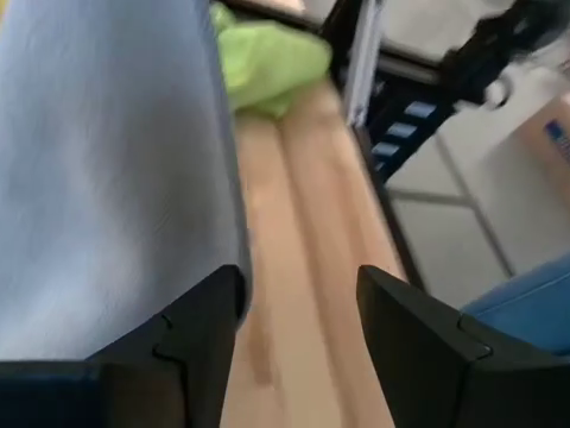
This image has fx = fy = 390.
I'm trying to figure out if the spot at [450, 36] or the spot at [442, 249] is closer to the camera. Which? the spot at [442, 249]
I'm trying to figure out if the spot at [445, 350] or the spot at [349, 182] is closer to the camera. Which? the spot at [445, 350]
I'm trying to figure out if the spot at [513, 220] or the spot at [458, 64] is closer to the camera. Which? the spot at [458, 64]
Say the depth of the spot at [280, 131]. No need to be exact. 39 centimetres
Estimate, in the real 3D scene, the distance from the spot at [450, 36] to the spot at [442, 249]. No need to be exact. 251 centimetres
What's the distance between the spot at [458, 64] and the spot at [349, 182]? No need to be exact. 34 centimetres
